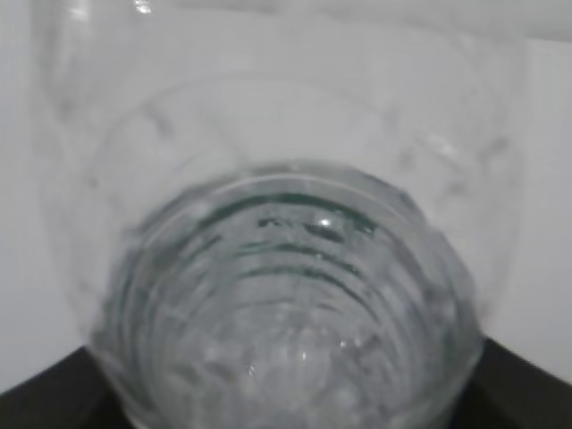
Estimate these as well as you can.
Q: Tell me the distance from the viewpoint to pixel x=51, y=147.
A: 26 cm.
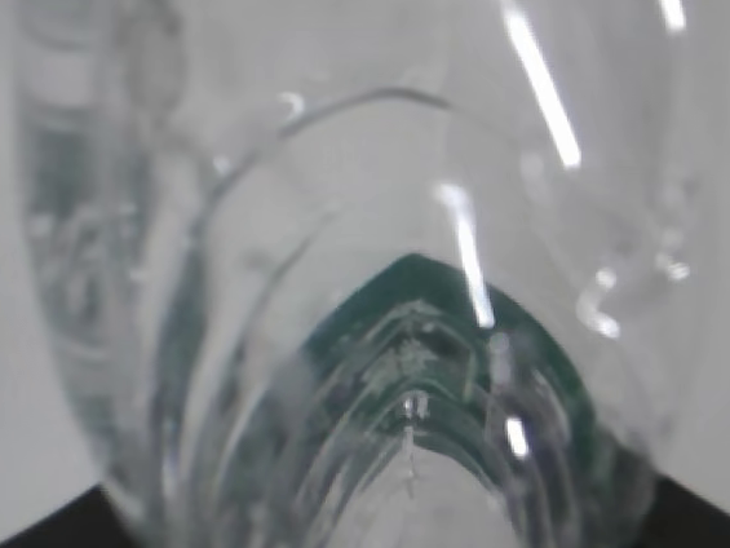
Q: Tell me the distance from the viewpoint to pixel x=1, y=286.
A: 30 cm.
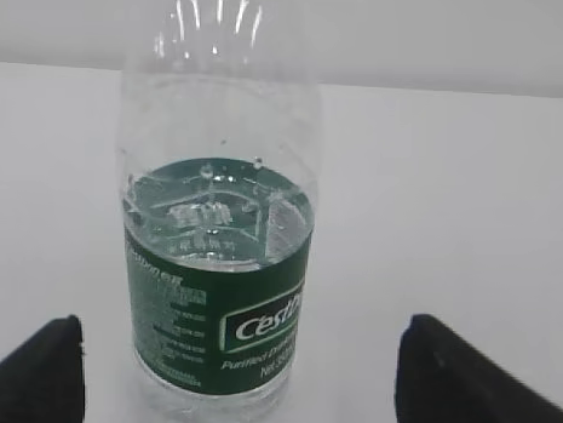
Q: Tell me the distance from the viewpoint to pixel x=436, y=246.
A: 30 cm.
